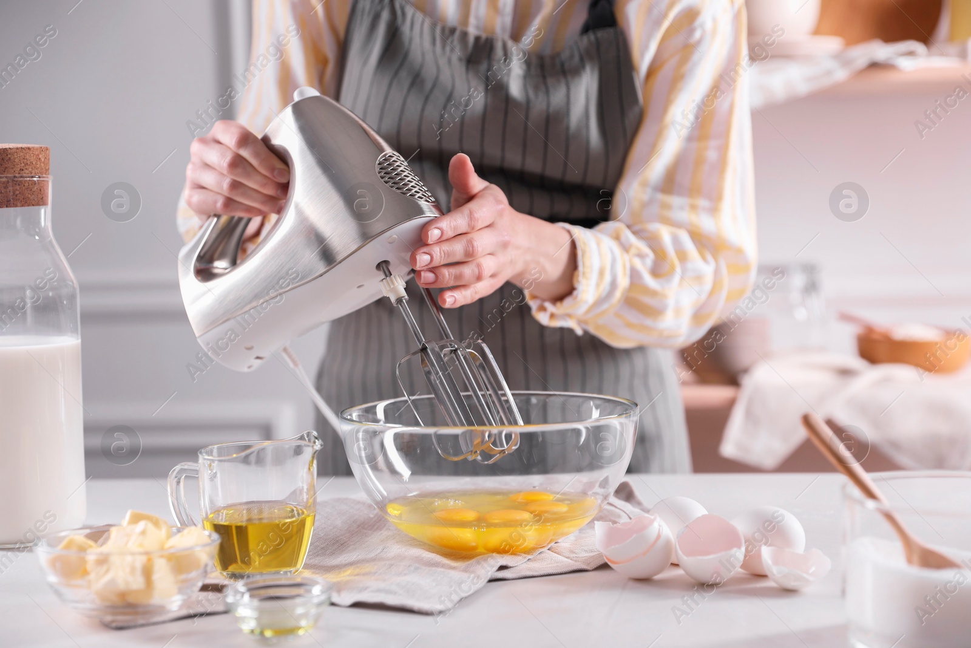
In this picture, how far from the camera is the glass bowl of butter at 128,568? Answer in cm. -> Depth: 85 cm.
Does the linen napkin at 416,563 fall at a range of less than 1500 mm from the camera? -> yes
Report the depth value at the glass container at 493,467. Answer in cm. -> Approximately 97 cm.
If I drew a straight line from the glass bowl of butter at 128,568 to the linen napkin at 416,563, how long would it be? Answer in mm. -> 223 mm
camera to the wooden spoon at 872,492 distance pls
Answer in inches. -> About 34 in from the camera.
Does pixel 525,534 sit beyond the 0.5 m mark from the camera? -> yes
